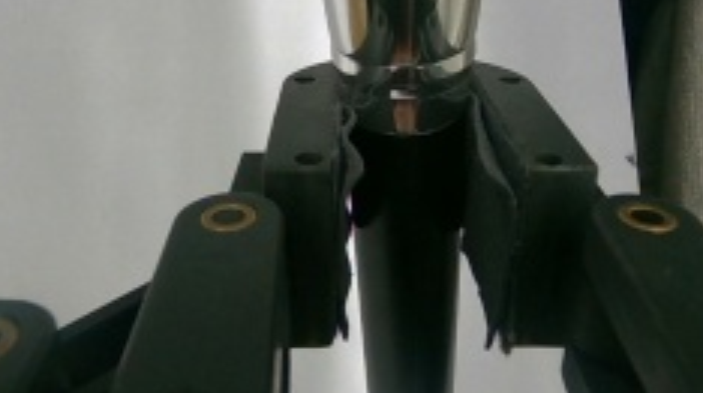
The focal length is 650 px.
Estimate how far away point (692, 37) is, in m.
0.217
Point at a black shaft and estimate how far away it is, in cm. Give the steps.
Location: (407, 196)
Edge pixels: (362, 286), (455, 286)
Size in pixels = 455 - 362 = 93 px
Physical size ~ 1.5 cm
Distance from the camera = focal length * physical size / size in pixels = 650 * 1.5 / 93 = 10.5 cm
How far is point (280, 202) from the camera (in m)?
0.079
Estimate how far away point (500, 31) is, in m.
0.185
